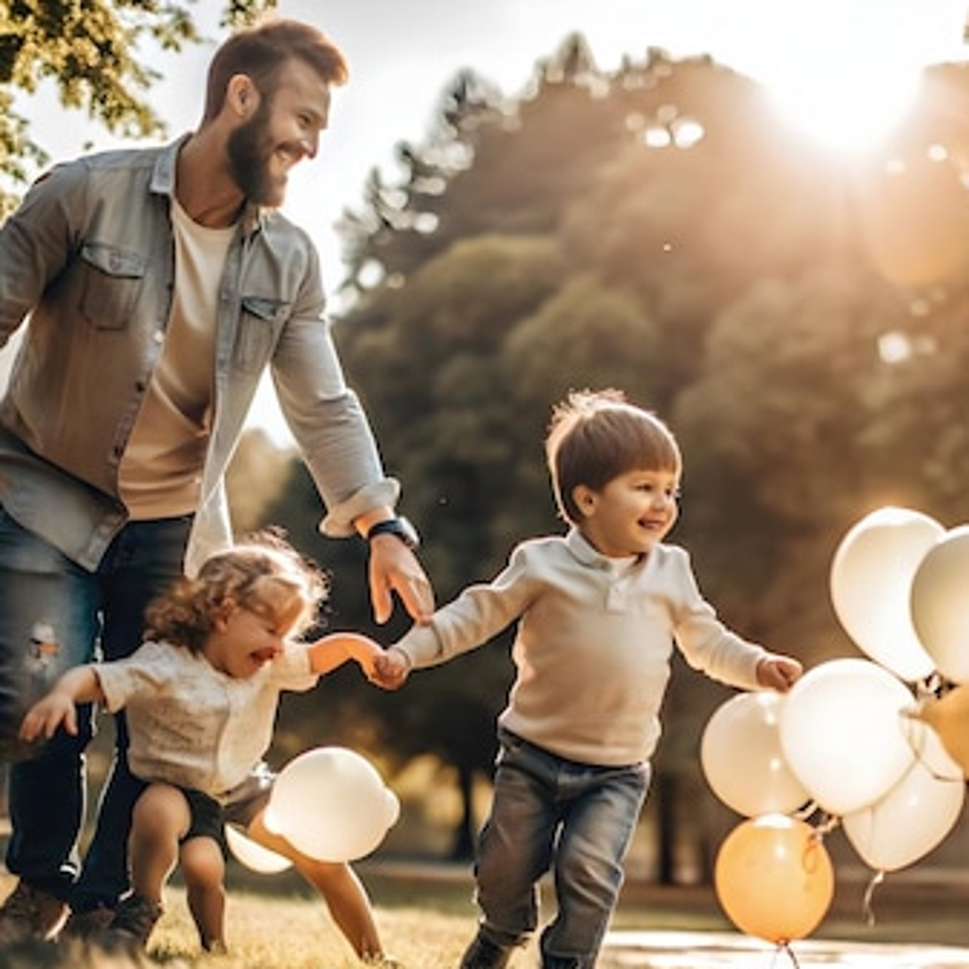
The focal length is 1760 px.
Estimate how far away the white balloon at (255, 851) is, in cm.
544.5
